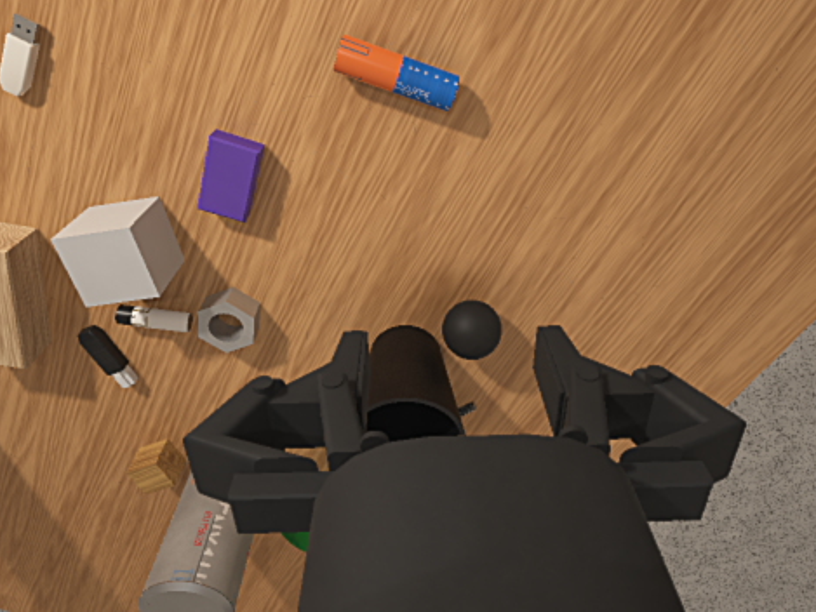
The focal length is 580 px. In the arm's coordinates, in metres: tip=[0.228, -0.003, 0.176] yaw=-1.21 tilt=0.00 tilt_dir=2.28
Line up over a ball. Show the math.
Ball: pixel (472, 329)
Where the gripper would land: (425, 112)
Offset right in the picture ~ 0.029 m
Offset up in the picture ~ -0.137 m
Picture right, in the arm's axes = (cos(yaw), sin(yaw)) = (cos(-1.21), sin(-1.21)) = (0.353, -0.936)
Picture up, in the arm's axes = (-sin(yaw), cos(yaw)) = (0.936, 0.353)
Move = offset right * picture right + offset up * picture up = 0.029 * (0.353, -0.936) + (-0.137) * (0.936, 0.353) = (-0.118, -0.076) m
Target = tip + move = (0.228, -0.003) + (-0.118, -0.076) = (0.110, -0.079) m
Length of the move = sqrt((-0.118)**2 + (-0.076)**2) = 0.140 m
Lined up already (within 0.02 m)? 0.140 >= 0.02, so no
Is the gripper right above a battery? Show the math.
Battery: pixel (395, 73)
Where the gripper would land: (425, 112)
Offset right in the picture ~ -0.018 m
Offset up in the picture ~ 0.027 m
Picture right, in the arm's axes = (cos(yaw), sin(yaw)) = (cos(-1.21), sin(-1.21)) = (0.353, -0.936)
Picture up, in the arm's axes = (-sin(yaw), cos(yaw)) = (0.936, 0.353)
Move = offset right * picture right + offset up * picture up = -0.018 * (0.353, -0.936) + 0.027 * (0.936, 0.353) = (0.019, 0.026) m
Target = tip + move = (0.228, -0.003) + (0.019, 0.026) = (0.247, 0.023) m
Length of the move = sqrt(0.019**2 + 0.026**2) = 0.032 m
Lined up (within 0.02 m)? 0.032 >= 0.02, so no
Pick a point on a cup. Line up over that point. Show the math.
Cup: pixel (411, 378)
Where the gripper would land: (425, 112)
Offset right in the picture ~ -0.013 m
Offset up in the picture ~ -0.150 m
Picture right, in the arm's axes = (cos(yaw), sin(yaw)) = (cos(-1.21), sin(-1.21)) = (0.353, -0.936)
Picture up, in the arm's axes = (-sin(yaw), cos(yaw)) = (0.936, 0.353)
Move = offset right * picture right + offset up * picture up = -0.013 * (0.353, -0.936) + (-0.150) * (0.936, 0.353) = (-0.145, -0.041) m
Target = tip + move = (0.228, -0.003) + (-0.145, -0.041) = (0.083, -0.044) m
Length of the move = sqrt((-0.145)**2 + (-0.041)**2) = 0.151 m
Lined up already (within 0.02 m)? 0.151 >= 0.02, so no
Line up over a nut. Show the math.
Nut: pixel (225, 331)
Where the gripper would land: (425, 112)
Offset right in the picture ~ -0.149 m
Offset up in the picture ~ -0.154 m
Picture right, in the arm's axes = (cos(yaw), sin(yaw)) = (cos(-1.21), sin(-1.21)) = (0.353, -0.936)
Picture up, in the arm's axes = (-sin(yaw), cos(yaw)) = (0.936, 0.353)
Move = offset right * picture right + offset up * picture up = -0.149 * (0.353, -0.936) + (-0.154) * (0.936, 0.353) = (-0.197, 0.085) m
Target = tip + move = (0.228, -0.003) + (-0.197, 0.085) = (0.031, 0.082) m
Length of the move = sqrt((-0.197)**2 + 0.085**2) = 0.215 m
Lined up already (within 0.02 m)? 0.215 >= 0.02, so no
